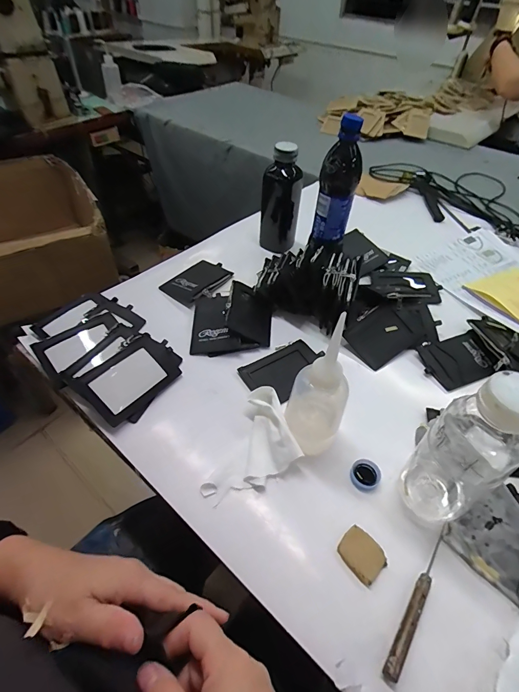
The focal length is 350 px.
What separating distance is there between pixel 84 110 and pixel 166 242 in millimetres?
546

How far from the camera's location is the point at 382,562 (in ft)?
1.07

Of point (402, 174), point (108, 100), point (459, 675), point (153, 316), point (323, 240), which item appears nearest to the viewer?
point (459, 675)

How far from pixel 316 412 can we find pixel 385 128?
1238 millimetres

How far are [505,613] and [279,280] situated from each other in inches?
17.84

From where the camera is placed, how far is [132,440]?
0.41 m

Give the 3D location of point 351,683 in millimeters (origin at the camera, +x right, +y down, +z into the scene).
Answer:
(72, 263, 275)

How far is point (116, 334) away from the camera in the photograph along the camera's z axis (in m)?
0.47

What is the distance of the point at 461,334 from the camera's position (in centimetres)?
53.3

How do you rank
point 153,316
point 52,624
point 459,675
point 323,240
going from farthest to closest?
point 323,240, point 153,316, point 459,675, point 52,624

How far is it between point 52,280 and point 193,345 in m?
0.87

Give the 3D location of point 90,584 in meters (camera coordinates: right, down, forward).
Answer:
(-0.114, 0.161, 0.239)

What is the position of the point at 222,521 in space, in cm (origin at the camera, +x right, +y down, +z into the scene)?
(-3.7, 17.7, 35.6)

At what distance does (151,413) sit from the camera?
1.418ft

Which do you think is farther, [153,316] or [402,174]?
[402,174]

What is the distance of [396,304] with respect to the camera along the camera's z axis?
1.758 feet

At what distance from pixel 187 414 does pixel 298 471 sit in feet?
0.50

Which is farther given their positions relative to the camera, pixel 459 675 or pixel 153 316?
pixel 153 316

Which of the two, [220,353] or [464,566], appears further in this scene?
[220,353]

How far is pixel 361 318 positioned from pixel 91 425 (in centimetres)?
39.8

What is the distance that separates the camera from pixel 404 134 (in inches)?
48.38

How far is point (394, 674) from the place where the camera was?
273mm

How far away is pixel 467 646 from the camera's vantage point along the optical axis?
0.29m
